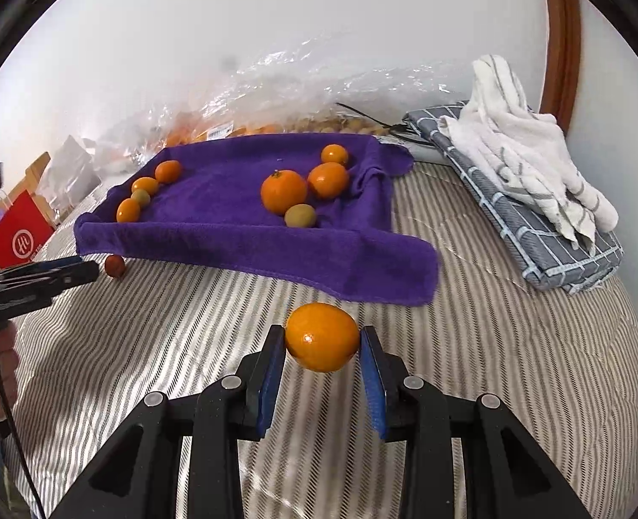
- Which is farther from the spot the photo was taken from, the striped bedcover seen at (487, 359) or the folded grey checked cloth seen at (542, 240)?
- The folded grey checked cloth.
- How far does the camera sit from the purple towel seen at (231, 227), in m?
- ~0.176 m.
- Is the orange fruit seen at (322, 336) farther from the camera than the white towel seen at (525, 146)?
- No.
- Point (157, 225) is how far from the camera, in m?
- ~0.189 m.
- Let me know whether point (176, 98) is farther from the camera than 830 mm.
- No.
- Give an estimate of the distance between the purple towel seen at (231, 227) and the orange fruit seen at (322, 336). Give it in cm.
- ~11.3 cm.
